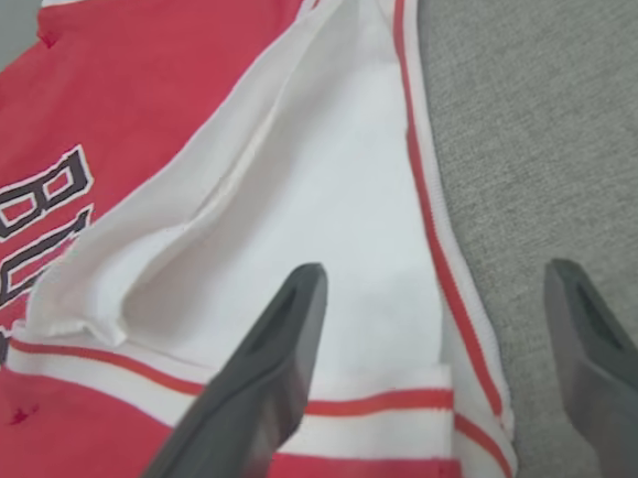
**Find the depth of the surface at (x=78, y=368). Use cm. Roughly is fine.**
Its depth is about 17 cm.

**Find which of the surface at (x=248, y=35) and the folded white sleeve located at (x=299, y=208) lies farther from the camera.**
The surface at (x=248, y=35) is more distant.

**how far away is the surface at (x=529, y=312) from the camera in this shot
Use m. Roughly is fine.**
It's 0.11 m away.

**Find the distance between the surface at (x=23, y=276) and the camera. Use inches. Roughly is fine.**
That's 9 in.

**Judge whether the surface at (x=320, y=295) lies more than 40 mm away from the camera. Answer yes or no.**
Yes.

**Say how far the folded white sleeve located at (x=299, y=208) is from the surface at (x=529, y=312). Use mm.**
Estimated: 68 mm.

